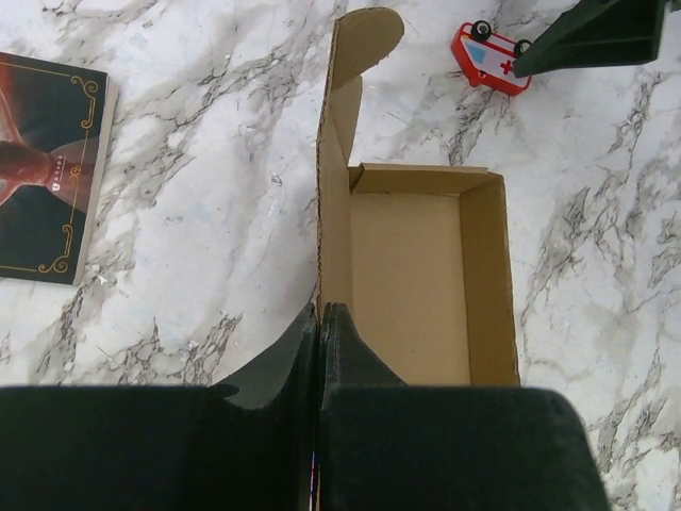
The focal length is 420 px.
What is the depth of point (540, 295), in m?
0.336
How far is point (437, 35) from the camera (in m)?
0.350
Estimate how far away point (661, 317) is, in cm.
35.2
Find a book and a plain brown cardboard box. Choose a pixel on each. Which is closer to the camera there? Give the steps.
Book: pixel (55, 105), depth ≈ 27.6 cm
Plain brown cardboard box: pixel (412, 236), depth ≈ 31.8 cm
Comparison: 27.6 < 31.8
Answer: book
